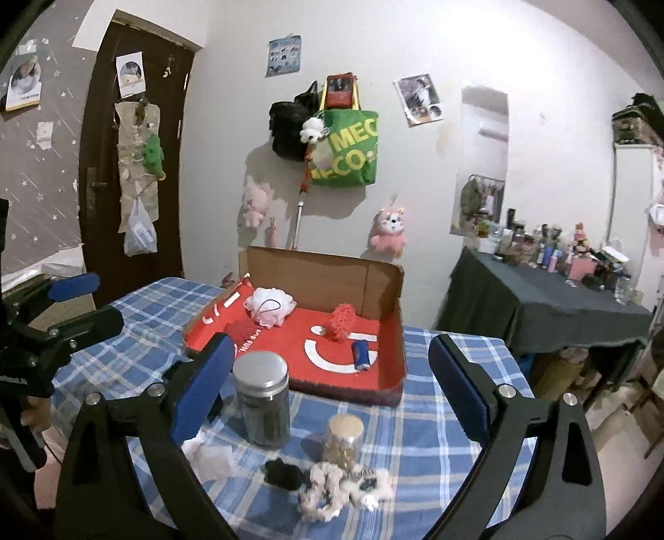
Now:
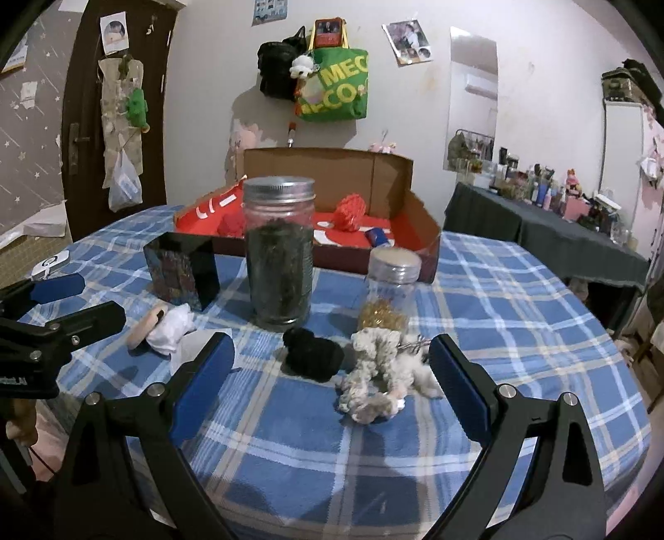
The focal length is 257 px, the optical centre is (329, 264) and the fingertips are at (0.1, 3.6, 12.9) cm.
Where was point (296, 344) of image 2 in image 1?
[272, 471]
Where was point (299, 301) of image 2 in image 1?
[279, 431]
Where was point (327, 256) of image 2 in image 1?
[309, 387]
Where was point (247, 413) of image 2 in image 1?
[241, 505]
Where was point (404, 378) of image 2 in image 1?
[342, 499]
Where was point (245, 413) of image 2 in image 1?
[240, 504]
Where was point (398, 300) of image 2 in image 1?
[349, 446]
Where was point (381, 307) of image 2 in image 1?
[337, 448]
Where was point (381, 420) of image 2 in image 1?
[319, 522]
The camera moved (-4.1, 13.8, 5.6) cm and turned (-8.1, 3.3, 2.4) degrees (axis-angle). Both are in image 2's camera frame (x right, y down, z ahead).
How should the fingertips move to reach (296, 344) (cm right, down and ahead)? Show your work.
Match in image 1: (272, 471)
Lens distortion: too large to triangulate
Depth: about 17.1 cm
Right of the camera: about -2.3 cm
Down from the camera: about 5.5 cm
Offset = (right, down, depth) - fingertips = (-2.3, 5.5, 17.1) - (0.1, 3.6, 12.9) = (-2.4, 1.9, 4.2) cm
If I closed now, would that point be between the fingertips? no
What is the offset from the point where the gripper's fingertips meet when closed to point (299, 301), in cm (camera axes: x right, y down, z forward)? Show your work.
Match in image 1: (279, 431)
Lens distortion: too large to triangulate
Depth: about 21.5 cm
Right of the camera = (x - centre x) * depth / focal length = (299 - 329) * 21.5 / 257 = -2.5 cm
Down from the camera = (y - centre y) * depth / focal length = (301 - 264) * 21.5 / 257 = 3.1 cm
Offset = (right, down, depth) - fingertips = (-2.5, 3.1, 21.5) - (0.1, 3.6, 12.9) = (-2.6, -0.5, 8.6) cm
If I closed now, would that point be between the fingertips? no
